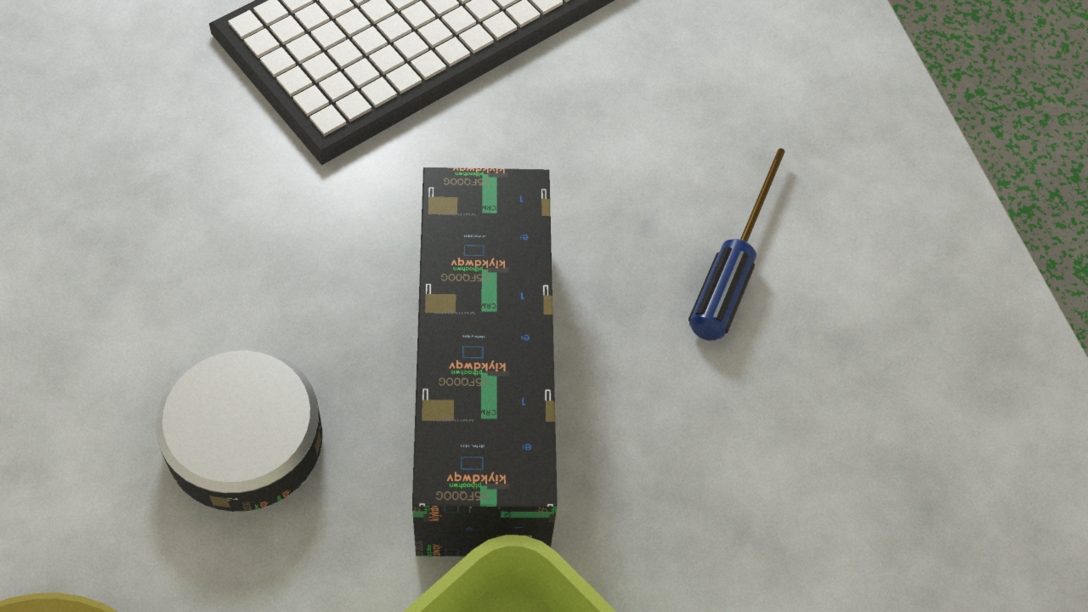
The screwdriver @ <728, 274> is at a depth of 808 mm.
The distance from the camera to the can @ <240, 429> is 728 mm.
Of the spot at <475, 492> and the spot at <160, 376>, the camera is farther from the spot at <160, 376>.
The spot at <482, 535> has a depth from the camera of 709 mm.
